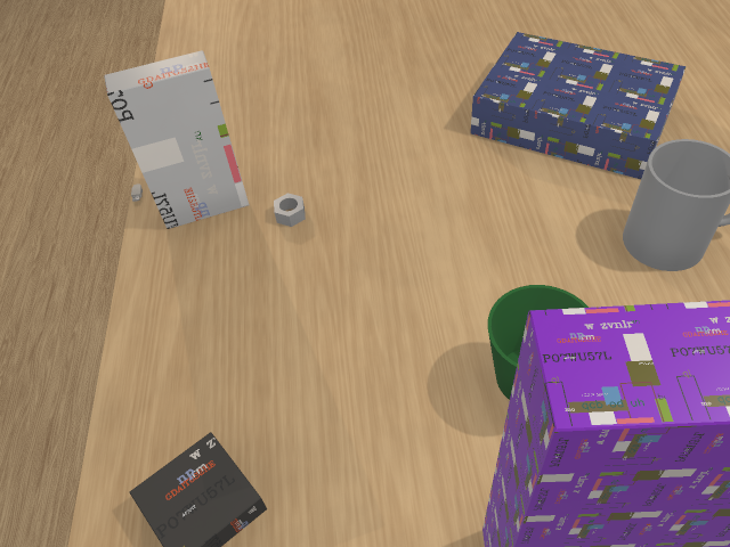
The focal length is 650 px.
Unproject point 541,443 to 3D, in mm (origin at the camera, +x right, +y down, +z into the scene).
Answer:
(73, 70, 269)

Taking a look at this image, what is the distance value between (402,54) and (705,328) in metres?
0.74

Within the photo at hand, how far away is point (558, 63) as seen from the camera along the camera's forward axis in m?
0.78

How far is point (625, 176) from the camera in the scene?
734 mm

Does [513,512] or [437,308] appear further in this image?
[437,308]

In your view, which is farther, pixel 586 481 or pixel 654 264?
pixel 654 264

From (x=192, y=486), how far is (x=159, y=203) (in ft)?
1.05

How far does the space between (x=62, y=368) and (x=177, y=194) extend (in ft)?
2.87

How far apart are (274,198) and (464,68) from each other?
33.7 cm

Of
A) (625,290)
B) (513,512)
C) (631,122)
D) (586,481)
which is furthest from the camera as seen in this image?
(631,122)

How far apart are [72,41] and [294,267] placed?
1992mm

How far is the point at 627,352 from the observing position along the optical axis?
262 millimetres

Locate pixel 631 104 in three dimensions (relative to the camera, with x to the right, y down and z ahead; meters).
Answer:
(0.297, -0.189, 0.726)

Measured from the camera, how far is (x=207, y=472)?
51.8cm

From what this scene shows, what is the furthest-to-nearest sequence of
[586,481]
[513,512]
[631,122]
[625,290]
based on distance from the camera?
[631,122] → [625,290] → [513,512] → [586,481]

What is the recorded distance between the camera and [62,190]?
175.9 centimetres

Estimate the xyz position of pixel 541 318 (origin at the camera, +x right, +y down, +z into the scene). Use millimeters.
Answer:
(74, 19, 275)

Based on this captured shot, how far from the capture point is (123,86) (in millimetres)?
598

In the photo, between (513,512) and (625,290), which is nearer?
(513,512)

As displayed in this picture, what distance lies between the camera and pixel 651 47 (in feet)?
2.91

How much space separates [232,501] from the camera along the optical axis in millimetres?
502

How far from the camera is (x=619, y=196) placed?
0.71m

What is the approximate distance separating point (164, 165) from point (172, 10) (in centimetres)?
49.8
